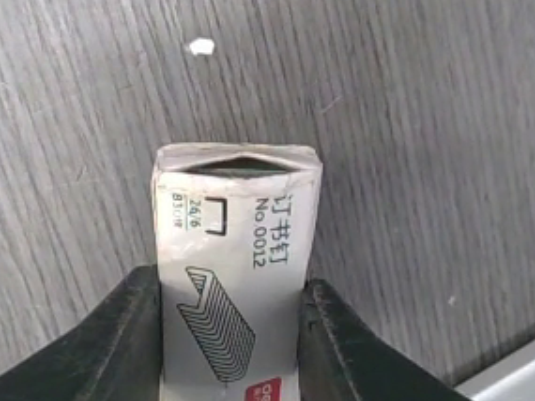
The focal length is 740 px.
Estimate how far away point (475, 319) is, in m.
0.174
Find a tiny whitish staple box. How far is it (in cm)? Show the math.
Location: (233, 203)
Edges: (162, 293), (301, 293)
Apparent span = 301 - 162 = 139 px
True span ~ 2.5 cm
Distance from the camera = focal length * true span / apparent span = 740 * 2.5 / 139 = 13.3 cm
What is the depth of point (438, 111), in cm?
15.7
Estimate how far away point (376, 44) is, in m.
0.152
